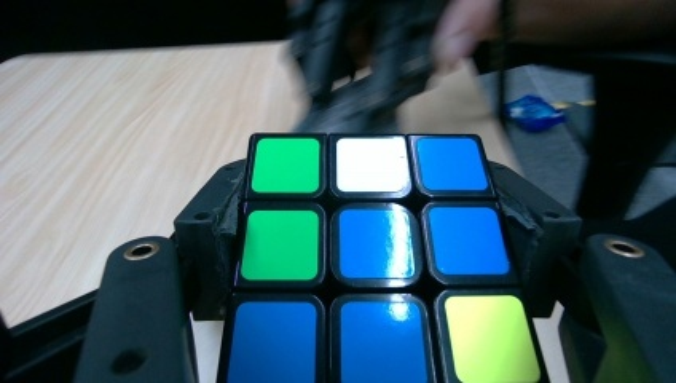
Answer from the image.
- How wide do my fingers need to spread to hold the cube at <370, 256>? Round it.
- 2 centimeters or so.
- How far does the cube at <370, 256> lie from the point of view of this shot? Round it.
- Around 7 centimeters.
